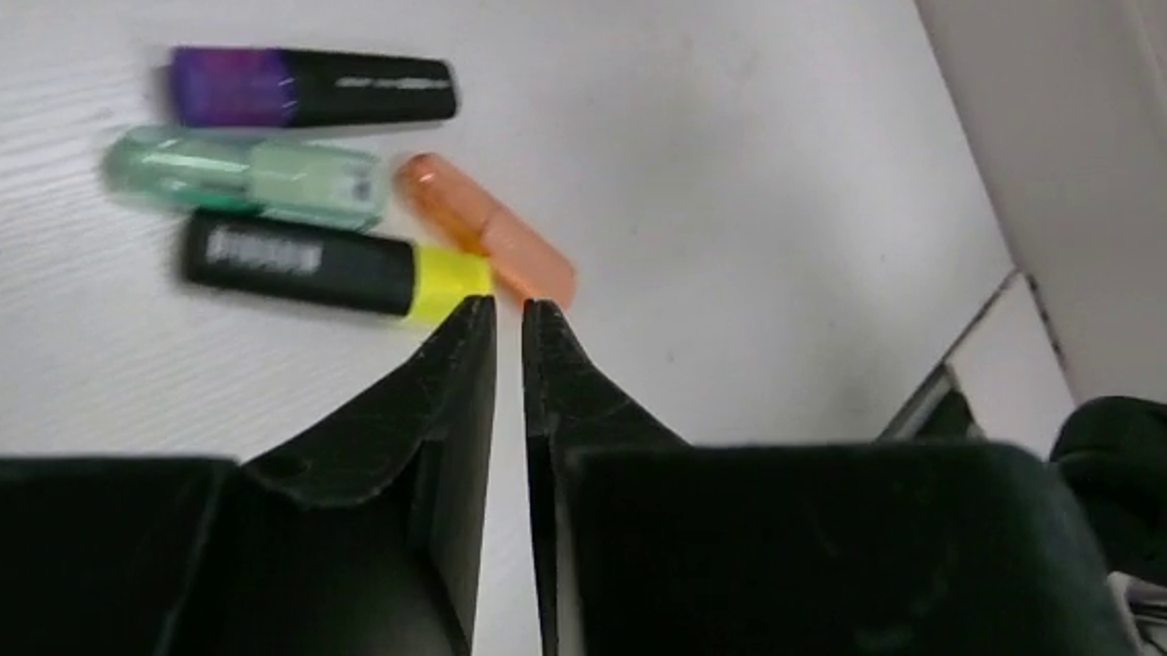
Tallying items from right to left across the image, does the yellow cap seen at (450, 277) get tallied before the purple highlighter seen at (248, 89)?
Yes
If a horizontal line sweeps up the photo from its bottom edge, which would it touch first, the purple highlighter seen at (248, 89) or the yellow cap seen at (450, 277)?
The yellow cap
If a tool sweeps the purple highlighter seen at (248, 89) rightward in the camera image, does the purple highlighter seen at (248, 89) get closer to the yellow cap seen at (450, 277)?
Yes
